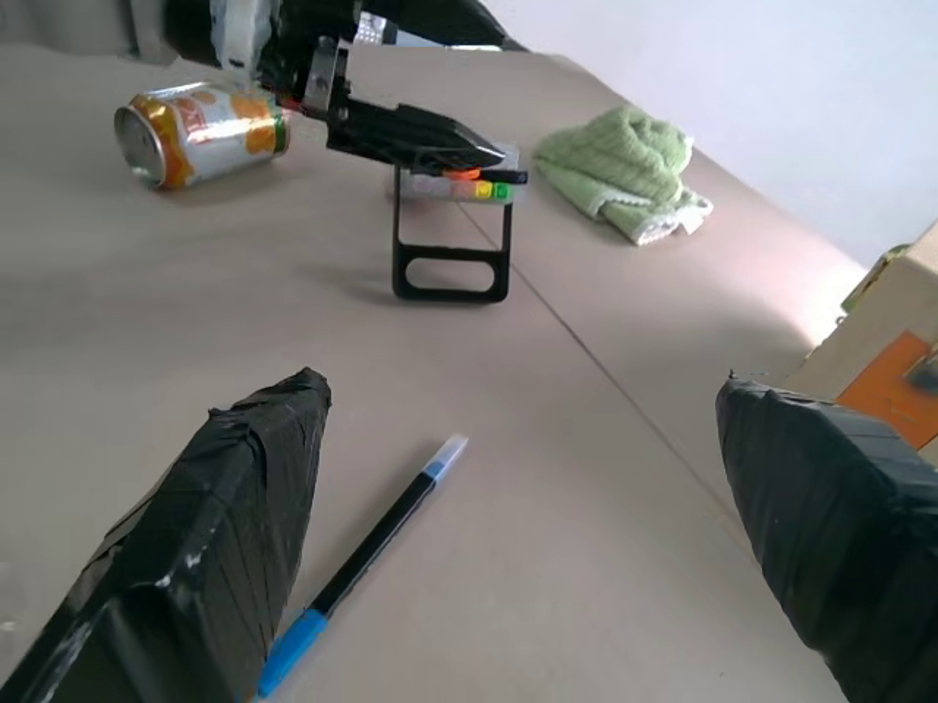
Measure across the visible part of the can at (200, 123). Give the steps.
Physical size ~ 6.3 cm
Edge pixels: (190, 84), (214, 177)
Apparent size = sqrt((214 - 190)**2 + (177 - 84)**2) = 96 px
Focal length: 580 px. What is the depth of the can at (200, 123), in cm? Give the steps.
Depth = focal length * physical size / apparent size = 580 * 6.3 / 96 = 38.1 cm
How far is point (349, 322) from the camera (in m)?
0.346
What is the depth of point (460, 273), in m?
0.397
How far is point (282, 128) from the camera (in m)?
0.429
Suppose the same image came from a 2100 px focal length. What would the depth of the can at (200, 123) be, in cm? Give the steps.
Depth = focal length * physical size / apparent size = 2100 * 6.3 / 96 = 137.8 cm
